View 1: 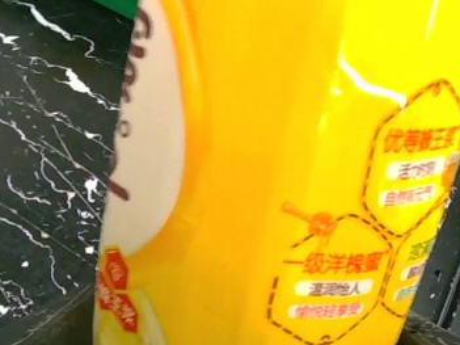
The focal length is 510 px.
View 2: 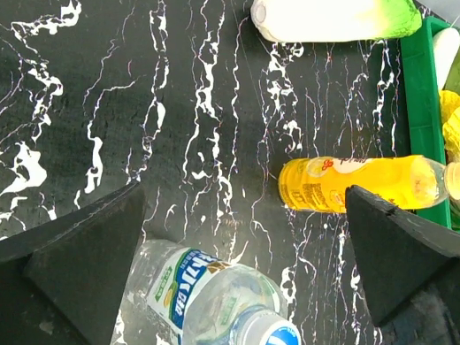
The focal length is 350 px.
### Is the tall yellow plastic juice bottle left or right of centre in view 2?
Right.

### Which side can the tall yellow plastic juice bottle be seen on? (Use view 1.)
Right.

